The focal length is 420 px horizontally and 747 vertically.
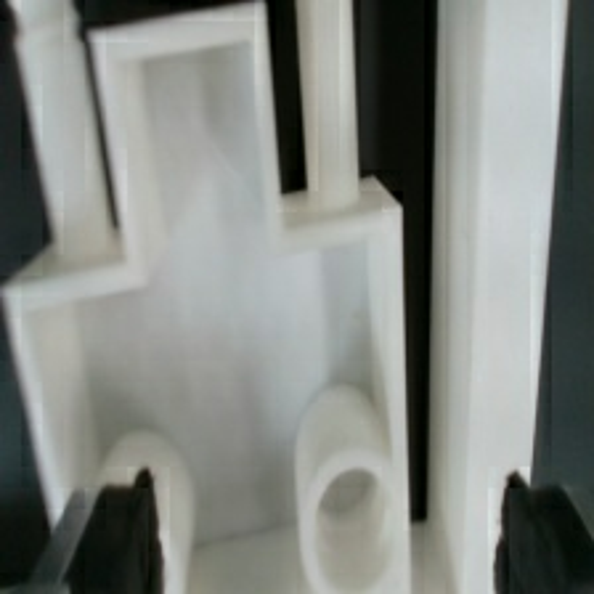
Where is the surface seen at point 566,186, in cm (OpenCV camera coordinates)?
(9.5, -2.1, 15.0)

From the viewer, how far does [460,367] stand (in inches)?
5.52

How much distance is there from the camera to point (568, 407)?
0.17 m

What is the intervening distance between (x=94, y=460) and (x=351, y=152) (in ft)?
0.35

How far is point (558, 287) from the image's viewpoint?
0.16 m

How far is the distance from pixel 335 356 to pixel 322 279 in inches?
0.68

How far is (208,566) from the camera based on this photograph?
158 millimetres

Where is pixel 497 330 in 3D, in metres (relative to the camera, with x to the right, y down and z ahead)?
(0.062, 0.007, 0.132)

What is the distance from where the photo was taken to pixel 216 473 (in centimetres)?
15.6

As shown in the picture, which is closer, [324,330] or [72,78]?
[72,78]

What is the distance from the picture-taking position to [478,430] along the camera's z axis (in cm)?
13.8

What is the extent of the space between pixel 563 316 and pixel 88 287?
17.0 cm

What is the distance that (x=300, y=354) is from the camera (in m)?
0.15

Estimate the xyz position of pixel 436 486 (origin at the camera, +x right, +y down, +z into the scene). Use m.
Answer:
(0.052, 0.042, 0.160)

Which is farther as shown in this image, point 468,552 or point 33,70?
point 468,552

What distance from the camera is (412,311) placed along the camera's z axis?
150 millimetres

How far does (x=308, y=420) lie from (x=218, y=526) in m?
0.04

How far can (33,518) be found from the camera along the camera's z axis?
0.509 feet

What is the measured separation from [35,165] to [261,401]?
0.09m

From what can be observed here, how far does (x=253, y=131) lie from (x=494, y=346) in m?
0.09
